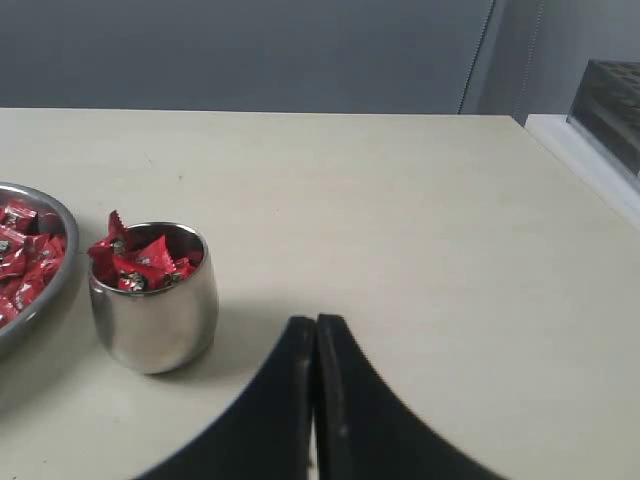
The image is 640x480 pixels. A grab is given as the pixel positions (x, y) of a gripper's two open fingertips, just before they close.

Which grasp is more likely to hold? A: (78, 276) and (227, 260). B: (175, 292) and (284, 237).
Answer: A

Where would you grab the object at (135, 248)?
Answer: [[69, 292], [228, 263]]

